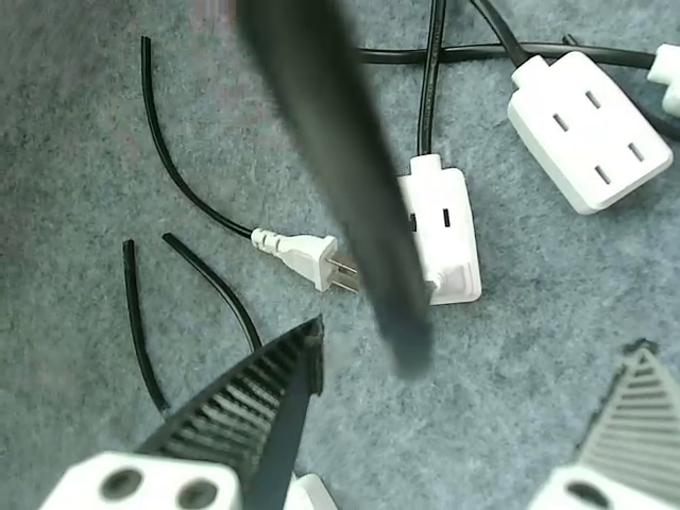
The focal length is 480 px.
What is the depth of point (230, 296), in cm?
22.1
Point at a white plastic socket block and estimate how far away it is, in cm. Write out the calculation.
Location: (589, 137)
Edges: (530, 59), (631, 191)
Apparent size = √((631 − 530)² + (191 − 59)²) = 166 px
Physical size ≈ 5.5 cm
Distance from the camera = focal length × physical size / apparent size = 480 × 5.5 / 166 = 15.9 cm
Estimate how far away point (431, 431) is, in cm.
19.6
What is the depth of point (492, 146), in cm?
18.4
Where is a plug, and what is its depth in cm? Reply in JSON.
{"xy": [312, 255], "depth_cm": 19.0}
